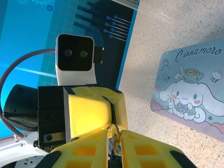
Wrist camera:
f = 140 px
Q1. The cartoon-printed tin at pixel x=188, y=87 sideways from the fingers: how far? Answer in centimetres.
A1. My estimate is 11.8cm right.

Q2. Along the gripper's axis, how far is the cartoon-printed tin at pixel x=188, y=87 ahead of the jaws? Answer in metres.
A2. 0.122m along the approach axis.

